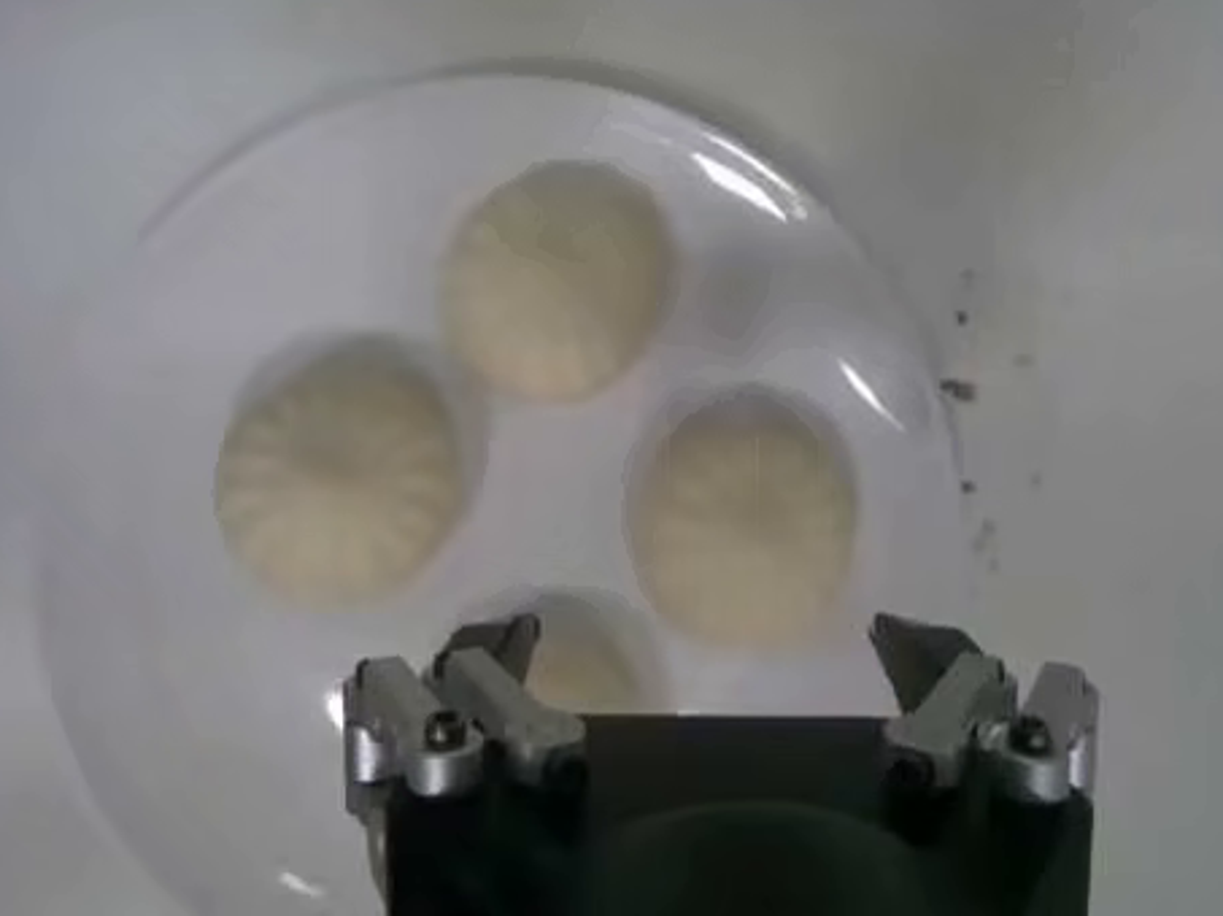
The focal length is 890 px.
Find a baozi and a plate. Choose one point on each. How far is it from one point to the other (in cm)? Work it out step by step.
Baozi: at (557, 244), depth ≈ 31.1 cm
Plate: at (144, 630), depth ≈ 28.8 cm
Gap in the image plane ≈ 18.7 cm
Depth gap = 31.1 - 28.8 = 2.3 cm
Straight-line distance = √(gap in the image plane² + depth gap²) = √(18.7² + 2.3²) = 18.8 cm
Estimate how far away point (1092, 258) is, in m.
0.35
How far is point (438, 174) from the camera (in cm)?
30.3
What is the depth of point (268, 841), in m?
0.29
